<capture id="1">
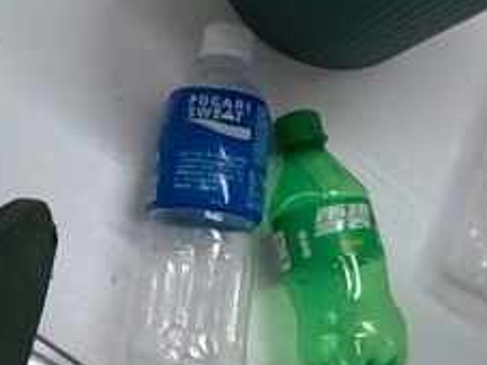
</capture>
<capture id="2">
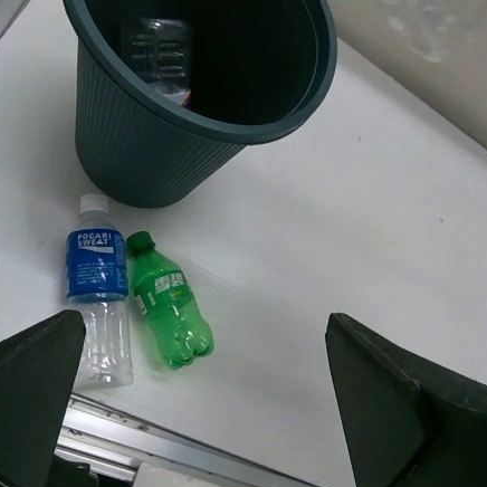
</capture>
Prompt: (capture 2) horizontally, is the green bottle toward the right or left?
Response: Left.

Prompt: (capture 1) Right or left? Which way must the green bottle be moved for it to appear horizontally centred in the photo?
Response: Left.

